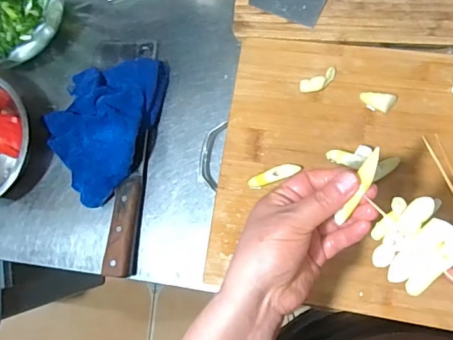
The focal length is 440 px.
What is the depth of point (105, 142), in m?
0.506
